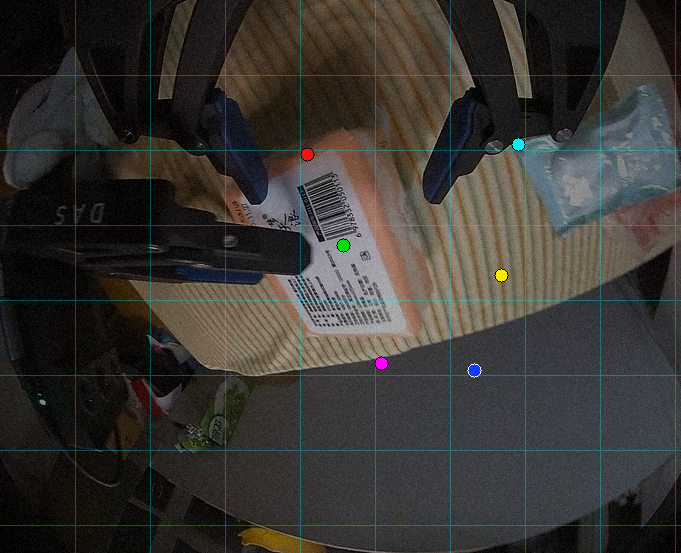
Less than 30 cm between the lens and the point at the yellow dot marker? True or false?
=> true
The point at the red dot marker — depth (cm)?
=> approx. 10.2 cm
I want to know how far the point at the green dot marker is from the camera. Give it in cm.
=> approx. 11.8 cm
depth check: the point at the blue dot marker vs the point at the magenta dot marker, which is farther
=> the point at the magenta dot marker
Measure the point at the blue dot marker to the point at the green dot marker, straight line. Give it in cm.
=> approx. 52.8 cm
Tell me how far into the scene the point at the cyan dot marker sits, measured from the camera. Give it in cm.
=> approx. 11.3 cm
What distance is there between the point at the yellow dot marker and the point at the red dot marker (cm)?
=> approx. 15.1 cm
